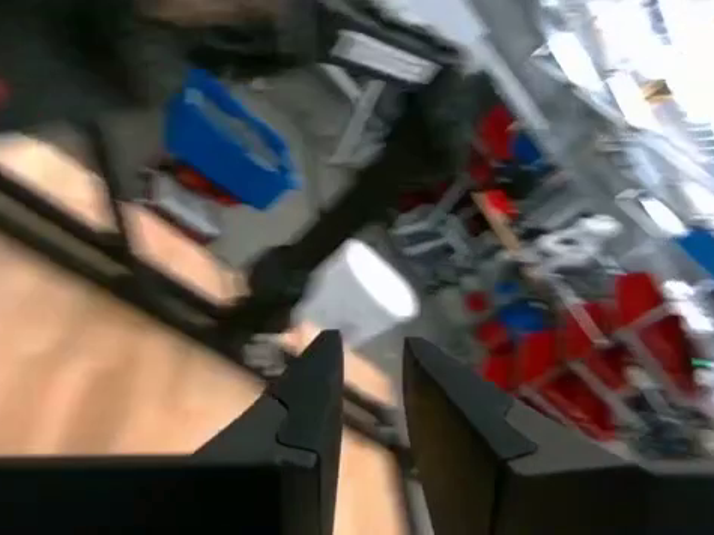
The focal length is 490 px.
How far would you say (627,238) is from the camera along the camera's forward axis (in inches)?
146.68

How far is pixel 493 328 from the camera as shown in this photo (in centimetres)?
355.9

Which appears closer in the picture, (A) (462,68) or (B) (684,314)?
(A) (462,68)

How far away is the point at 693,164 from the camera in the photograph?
4.156 metres

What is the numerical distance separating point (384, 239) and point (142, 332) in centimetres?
367.8

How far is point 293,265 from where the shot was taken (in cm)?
58.6

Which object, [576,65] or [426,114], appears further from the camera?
[576,65]

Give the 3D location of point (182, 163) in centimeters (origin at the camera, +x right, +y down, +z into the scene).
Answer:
(-71.4, -42.7, 194.6)

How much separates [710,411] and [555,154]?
2.491 m

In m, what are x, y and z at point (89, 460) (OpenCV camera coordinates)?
(-0.019, 0.014, 0.034)

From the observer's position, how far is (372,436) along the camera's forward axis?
79.9 centimetres

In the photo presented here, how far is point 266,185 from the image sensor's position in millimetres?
2053

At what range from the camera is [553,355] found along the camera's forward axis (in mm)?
3091

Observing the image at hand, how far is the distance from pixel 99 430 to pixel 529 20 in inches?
201.03

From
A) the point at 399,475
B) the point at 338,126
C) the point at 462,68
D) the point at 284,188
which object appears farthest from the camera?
the point at 338,126

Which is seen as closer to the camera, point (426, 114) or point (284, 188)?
point (426, 114)

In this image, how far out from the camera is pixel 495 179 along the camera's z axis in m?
4.630

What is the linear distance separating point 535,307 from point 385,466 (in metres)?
2.888

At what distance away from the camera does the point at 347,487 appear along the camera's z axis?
68.9 cm

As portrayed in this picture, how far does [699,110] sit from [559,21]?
140.7 centimetres

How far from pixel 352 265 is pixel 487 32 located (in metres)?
3.652

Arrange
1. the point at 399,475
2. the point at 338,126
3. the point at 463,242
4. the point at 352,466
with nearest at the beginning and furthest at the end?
the point at 352,466
the point at 399,475
the point at 463,242
the point at 338,126

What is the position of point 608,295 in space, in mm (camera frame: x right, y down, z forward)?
(1565, 175, 3119)
